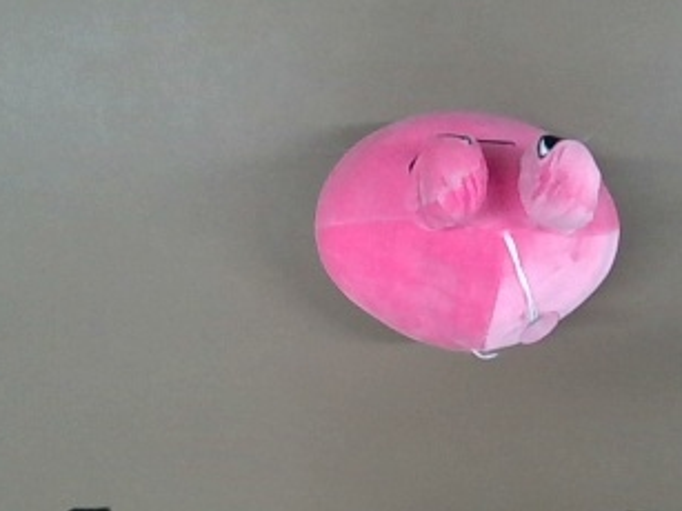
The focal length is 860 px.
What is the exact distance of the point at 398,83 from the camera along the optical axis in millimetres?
606

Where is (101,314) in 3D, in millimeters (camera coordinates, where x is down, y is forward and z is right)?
(42, 639, -171)

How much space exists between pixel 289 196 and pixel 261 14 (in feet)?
0.422

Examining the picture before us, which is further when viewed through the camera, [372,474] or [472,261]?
[372,474]

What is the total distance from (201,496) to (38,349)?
0.159 meters

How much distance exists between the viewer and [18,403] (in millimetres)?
652

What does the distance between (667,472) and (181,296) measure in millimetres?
386

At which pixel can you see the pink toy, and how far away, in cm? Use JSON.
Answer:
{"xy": [467, 236], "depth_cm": 47.1}

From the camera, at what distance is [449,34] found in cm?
60.0

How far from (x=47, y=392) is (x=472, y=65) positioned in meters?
0.387

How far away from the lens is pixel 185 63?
612 millimetres

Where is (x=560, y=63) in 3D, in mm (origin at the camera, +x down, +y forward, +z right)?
(-137, 599, 157)

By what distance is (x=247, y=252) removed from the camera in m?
0.628

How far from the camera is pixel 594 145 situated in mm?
606

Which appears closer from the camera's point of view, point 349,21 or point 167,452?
point 349,21

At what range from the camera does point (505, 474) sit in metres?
0.642

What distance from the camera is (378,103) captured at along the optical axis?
1.998ft
